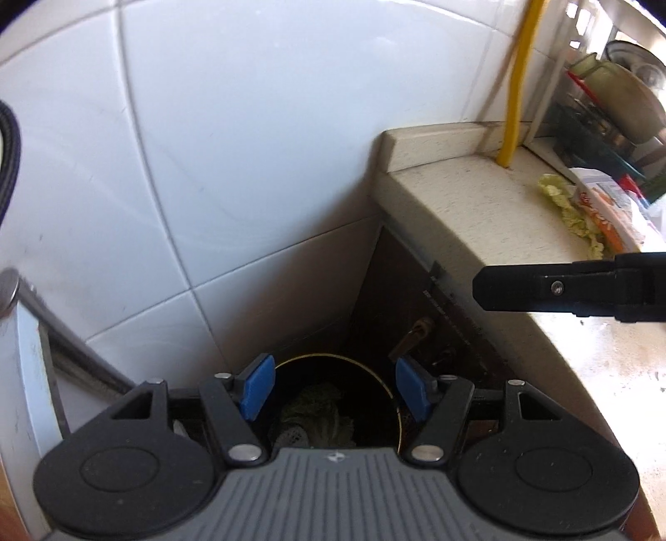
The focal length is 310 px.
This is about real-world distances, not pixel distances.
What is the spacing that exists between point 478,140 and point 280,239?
0.275 m

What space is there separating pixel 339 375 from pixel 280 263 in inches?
9.27

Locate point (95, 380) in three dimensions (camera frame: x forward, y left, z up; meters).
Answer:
(0.219, 0.227, -0.090)

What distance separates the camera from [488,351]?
278 millimetres

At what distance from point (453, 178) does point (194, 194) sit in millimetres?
253

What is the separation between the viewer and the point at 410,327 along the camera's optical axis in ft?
1.271

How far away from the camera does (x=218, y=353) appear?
0.394 m

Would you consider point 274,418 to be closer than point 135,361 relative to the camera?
No

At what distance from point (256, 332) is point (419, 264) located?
0.765 feet

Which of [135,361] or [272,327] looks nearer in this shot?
[135,361]

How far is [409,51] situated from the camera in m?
0.196

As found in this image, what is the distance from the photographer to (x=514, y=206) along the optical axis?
11.42 inches

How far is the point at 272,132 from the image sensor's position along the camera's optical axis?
200 mm

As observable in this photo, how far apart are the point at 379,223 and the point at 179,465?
349mm

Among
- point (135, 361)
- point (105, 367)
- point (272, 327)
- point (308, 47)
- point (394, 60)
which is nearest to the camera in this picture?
point (308, 47)

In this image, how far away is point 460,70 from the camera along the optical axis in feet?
0.785

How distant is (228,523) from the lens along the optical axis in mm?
38

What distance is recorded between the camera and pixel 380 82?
21.1cm

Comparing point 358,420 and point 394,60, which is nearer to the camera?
point 394,60

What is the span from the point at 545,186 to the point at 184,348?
1.595 ft

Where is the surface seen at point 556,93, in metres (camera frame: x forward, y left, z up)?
(0.342, -0.374, 0.324)

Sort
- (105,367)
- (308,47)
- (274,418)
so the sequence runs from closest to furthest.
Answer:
(308,47) → (105,367) → (274,418)

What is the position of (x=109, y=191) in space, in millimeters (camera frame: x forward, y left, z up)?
(154, 145, 61)
